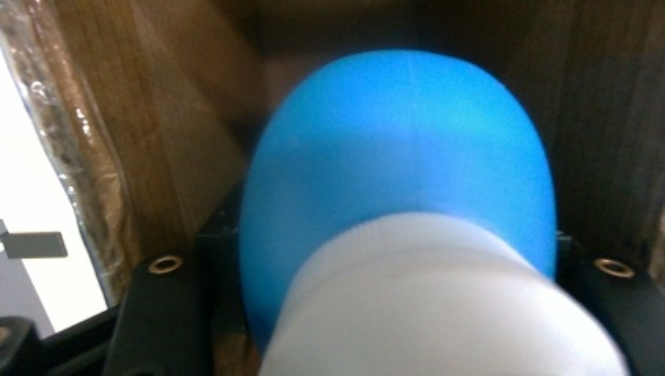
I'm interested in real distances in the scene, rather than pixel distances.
### Measure the straight-line distance from the spot at pixel 22,218 to the spot at pixel 18,267.
1.8 in

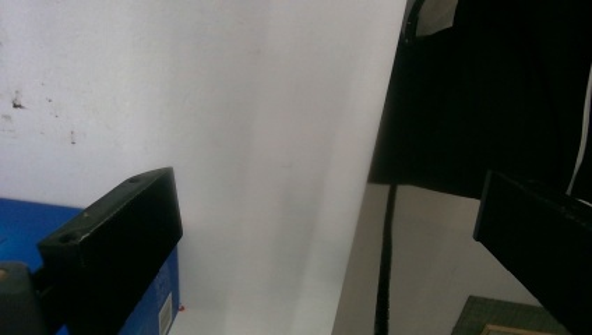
### Measure the straight-line distance from the spot at pixel 404,264 to the spot at pixel 277,48.
38.1 in

